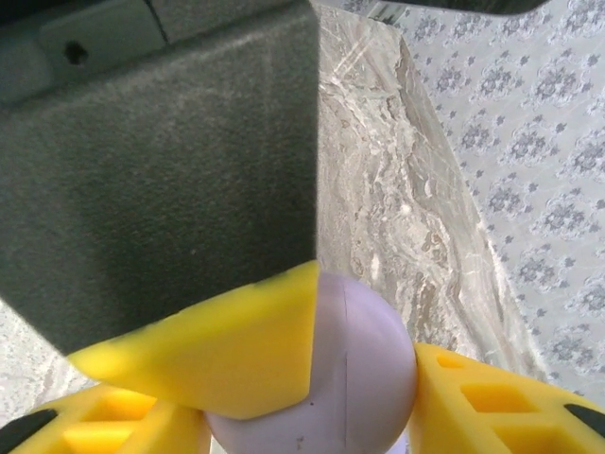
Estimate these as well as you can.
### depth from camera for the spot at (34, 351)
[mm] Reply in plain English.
The camera is separated from the spot at (34, 351) by 245mm.

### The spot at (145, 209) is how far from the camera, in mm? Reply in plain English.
The scene depth at the spot at (145, 209) is 42mm.

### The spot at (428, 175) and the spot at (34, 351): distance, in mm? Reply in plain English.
Measured point to point, the spot at (428, 175) and the spot at (34, 351) are 510mm apart.

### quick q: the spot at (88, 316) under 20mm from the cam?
No

